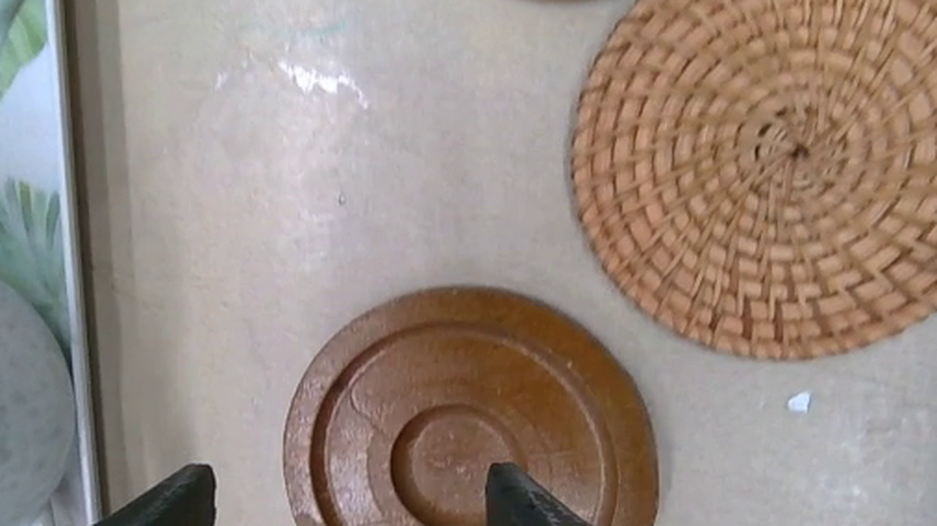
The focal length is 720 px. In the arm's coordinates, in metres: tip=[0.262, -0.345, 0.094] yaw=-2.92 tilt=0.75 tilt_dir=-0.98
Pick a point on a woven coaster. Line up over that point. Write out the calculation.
Woven coaster: pixel (773, 149)
Going straight down, the gripper lands at: (432, 412)
Error right in the picture: about 0.086 m
Error up in the picture: about 0.074 m
Picture right, in the arm's axes = (cos(yaw), sin(yaw)) = (cos(-2.92), sin(-2.92)) = (-0.976, -0.220)
Picture up, in the arm's axes = (-sin(yaw), cos(yaw)) = (0.220, -0.976)
Move = error right * picture right + error up * picture up = 0.086 * (-0.976, -0.220) + 0.074 * (0.220, -0.976) = (-0.068, -0.091) m
Goal = tip + move = (0.262, -0.345) + (-0.068, -0.091) = (0.194, -0.436) m
Distance to move = sqrt((-0.068)^2 + (-0.091)^2) = 0.114 m
Lined up to begin with (within 0.02 m)? 0.114 >= 0.02, so no
